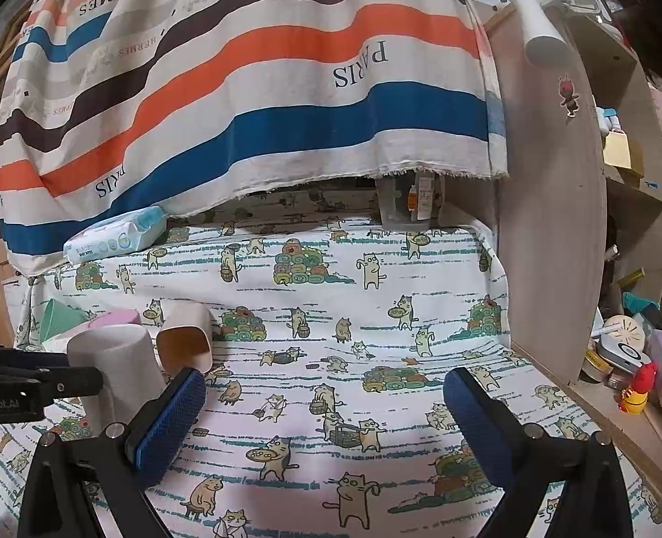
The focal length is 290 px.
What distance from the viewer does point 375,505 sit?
0.471 feet

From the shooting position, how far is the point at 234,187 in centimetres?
35.8

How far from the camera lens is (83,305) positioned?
37.8 centimetres

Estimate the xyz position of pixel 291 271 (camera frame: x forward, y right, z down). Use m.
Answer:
(0.390, -0.053, 0.003)

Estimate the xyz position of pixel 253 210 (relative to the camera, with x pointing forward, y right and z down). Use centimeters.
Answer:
(52.9, -14.9, -11.4)

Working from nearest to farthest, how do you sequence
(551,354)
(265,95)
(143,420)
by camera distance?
(143,420) < (551,354) < (265,95)

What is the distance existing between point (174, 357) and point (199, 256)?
0.487 feet

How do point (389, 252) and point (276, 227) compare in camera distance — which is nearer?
point (389, 252)

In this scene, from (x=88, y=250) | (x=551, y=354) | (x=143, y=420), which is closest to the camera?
(x=143, y=420)

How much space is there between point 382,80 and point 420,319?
334 millimetres

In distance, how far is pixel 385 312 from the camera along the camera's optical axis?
40.8 cm

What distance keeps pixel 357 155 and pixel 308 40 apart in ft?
0.652

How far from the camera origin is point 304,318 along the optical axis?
0.415 metres

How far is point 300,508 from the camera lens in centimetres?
14.1

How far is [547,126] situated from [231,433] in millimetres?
481

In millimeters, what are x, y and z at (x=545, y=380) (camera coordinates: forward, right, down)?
(247, 255, 126)

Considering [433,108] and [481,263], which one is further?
[481,263]

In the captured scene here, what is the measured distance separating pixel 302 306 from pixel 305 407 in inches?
6.72

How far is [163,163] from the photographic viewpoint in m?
0.402

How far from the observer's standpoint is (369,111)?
334 millimetres

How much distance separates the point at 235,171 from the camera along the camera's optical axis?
0.351 m

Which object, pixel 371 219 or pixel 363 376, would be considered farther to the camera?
pixel 371 219

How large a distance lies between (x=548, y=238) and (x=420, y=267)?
19.0 cm
